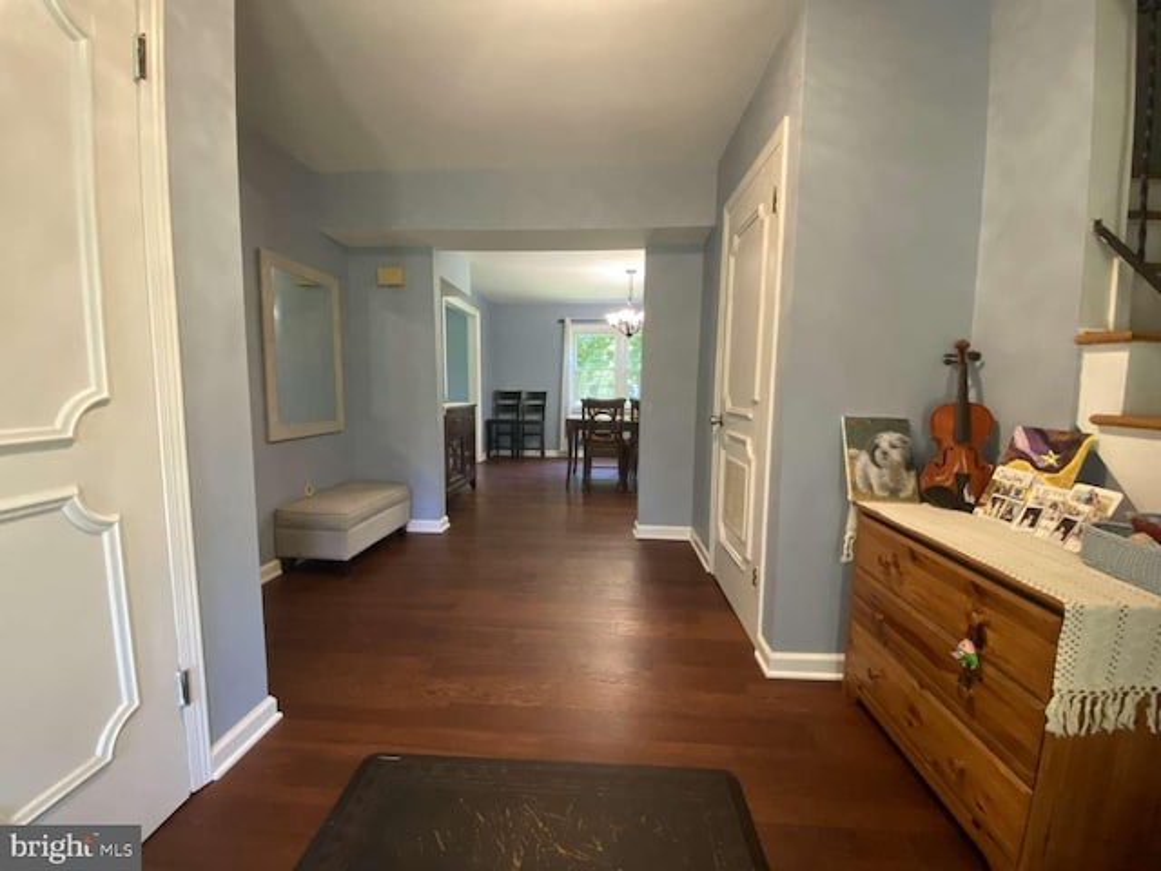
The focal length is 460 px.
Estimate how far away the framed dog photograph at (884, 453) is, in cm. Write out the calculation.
Edge pixels: (881, 416), (881, 499)
Real span ≈ 28.4 cm
Apparent span = 499 − 416 = 83 px
Depth = focal length × real span ÷ apparent span = 460 × 28.4 ÷ 83 = 157.4 cm
